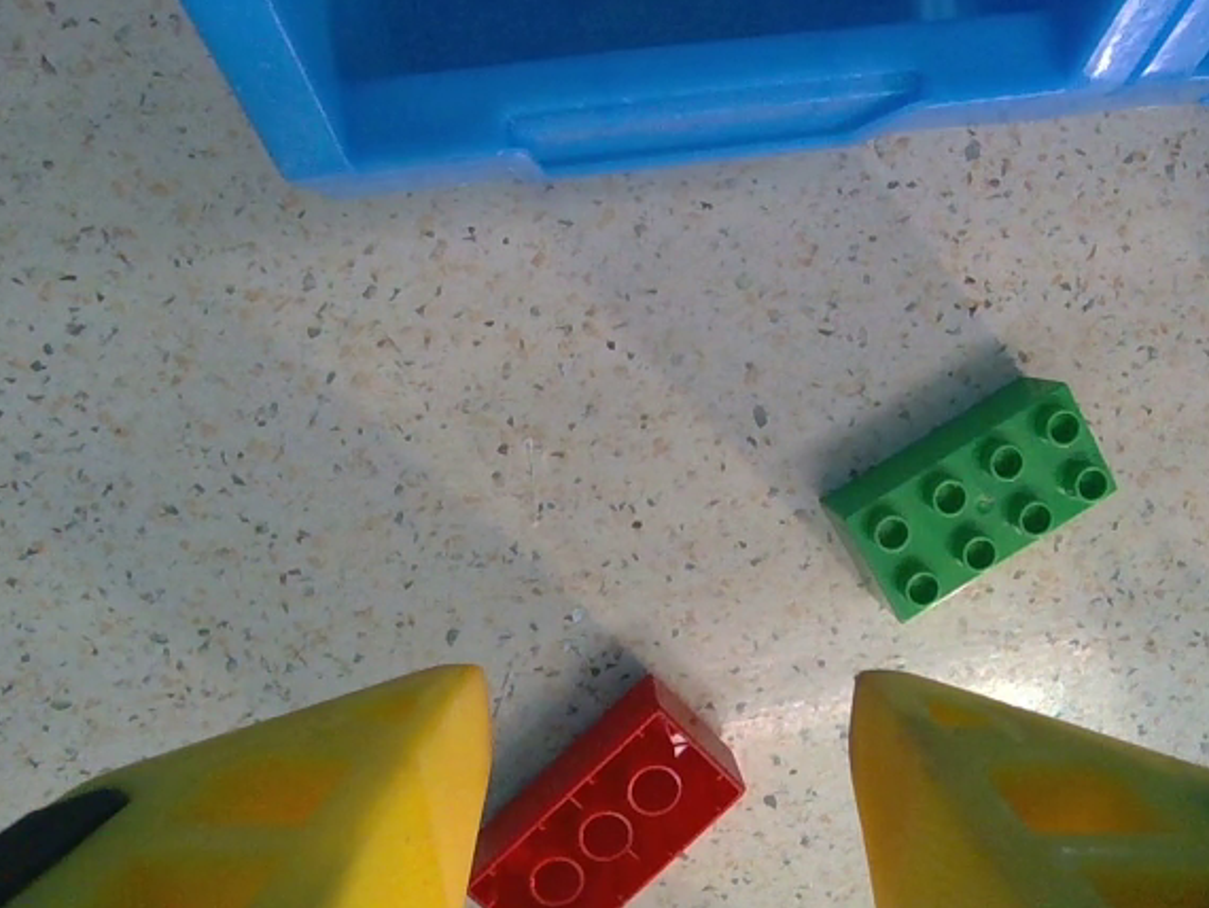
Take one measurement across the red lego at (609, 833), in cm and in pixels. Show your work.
True span ≈ 3.6 cm
Edges: (549, 769), (653, 881)
Span in pixels = √((653 − 549)² + (881 − 769)²) = 153 px
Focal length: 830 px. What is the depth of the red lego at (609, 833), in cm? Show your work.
Distance = focal length × true span / span in pixels = 830 × 3.6 / 153 = 19.5 cm
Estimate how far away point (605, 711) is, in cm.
21.3
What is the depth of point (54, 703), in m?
0.20
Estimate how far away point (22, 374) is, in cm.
18.8
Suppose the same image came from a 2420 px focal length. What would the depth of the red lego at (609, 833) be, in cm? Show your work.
Distance = focal length × true span / span in pixels = 2420 × 3.6 / 153 = 56.9 cm
